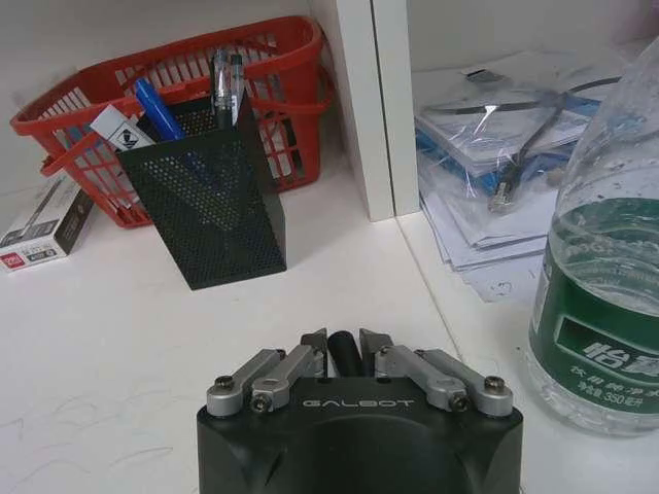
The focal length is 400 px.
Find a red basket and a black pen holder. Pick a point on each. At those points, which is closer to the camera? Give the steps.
Red basket: at (85, 153), depth: about 30.7 cm
Black pen holder: at (204, 185), depth: about 23.8 cm
Depths: 23.8 < 30.7
Closer: black pen holder
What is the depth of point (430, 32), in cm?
45.0
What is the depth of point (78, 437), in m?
0.214
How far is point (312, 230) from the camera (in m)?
0.316
